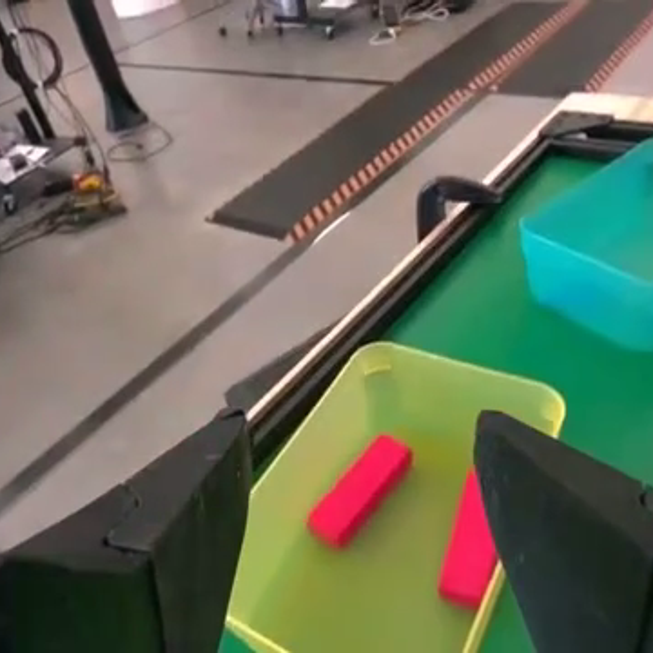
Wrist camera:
How far should the yellow bin seen at x=325, y=599 move left/right, up/down and forward/back, in the camera's frame, to reach where the red block seen at x=376, y=472 is? (Unit: centimeters) 3.1 cm right / 6.1 cm up / 3.5 cm forward.
Is the width of the red block seen at x=376, y=472 over 5 cm? No.
